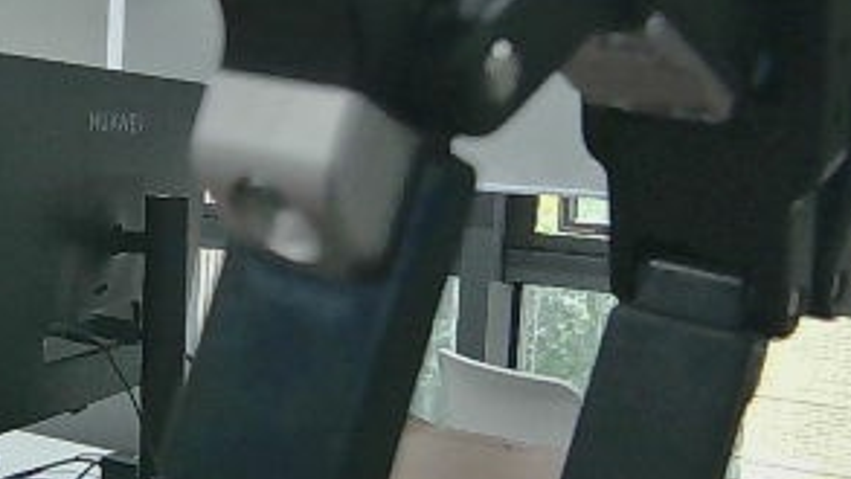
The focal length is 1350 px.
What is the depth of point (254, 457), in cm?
15.4
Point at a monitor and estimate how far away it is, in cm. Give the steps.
Pixel: (30, 230)
Opposite edges: (34, 422), (76, 64)
Apparent size = sqrt((76 - 34)^2 + (422 - 64)^2) = 360 px
Actual size: about 31.7 cm
Distance from the camera = focal length * actual size / apparent size = 1350 * 31.7 / 360 = 118.9 cm
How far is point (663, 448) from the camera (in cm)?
24.5
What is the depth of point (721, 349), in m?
0.238
